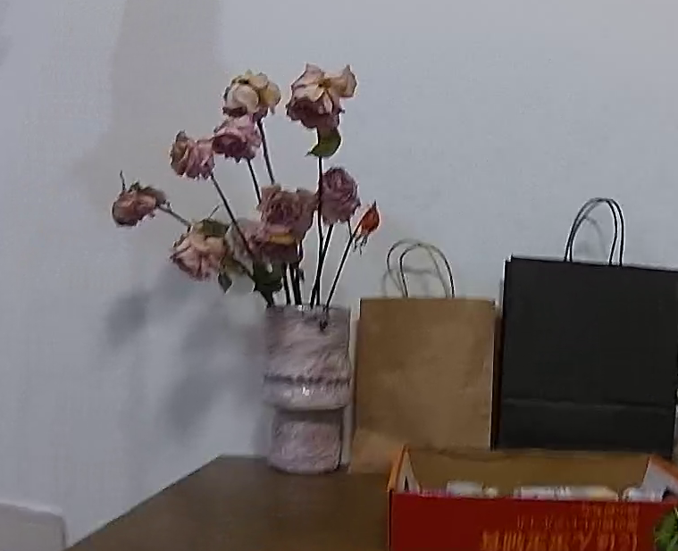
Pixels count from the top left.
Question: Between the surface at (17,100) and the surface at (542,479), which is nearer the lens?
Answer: surface at (542,479)

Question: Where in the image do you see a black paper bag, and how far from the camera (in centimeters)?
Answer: (589,354), 87.3 cm

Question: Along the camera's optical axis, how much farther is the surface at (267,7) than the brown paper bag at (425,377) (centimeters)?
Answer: 16.8

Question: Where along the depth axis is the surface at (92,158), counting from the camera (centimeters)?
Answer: 117.0

